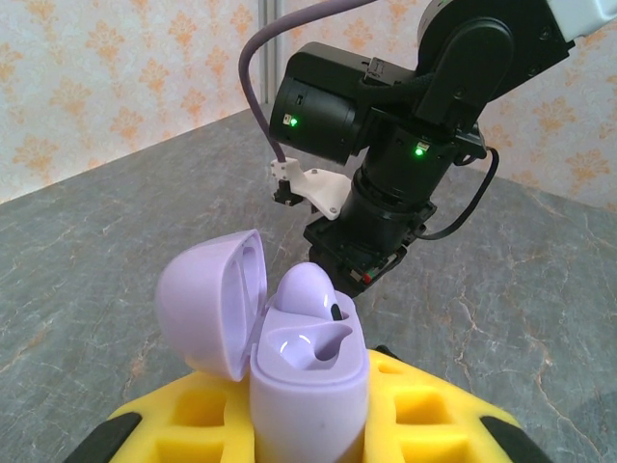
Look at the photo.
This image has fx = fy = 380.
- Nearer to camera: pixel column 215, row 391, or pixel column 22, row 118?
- pixel column 215, row 391
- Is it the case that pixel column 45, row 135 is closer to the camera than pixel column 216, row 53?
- yep
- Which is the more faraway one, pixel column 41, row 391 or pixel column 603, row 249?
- It's pixel column 603, row 249.
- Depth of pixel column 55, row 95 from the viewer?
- It's about 52.1cm away.
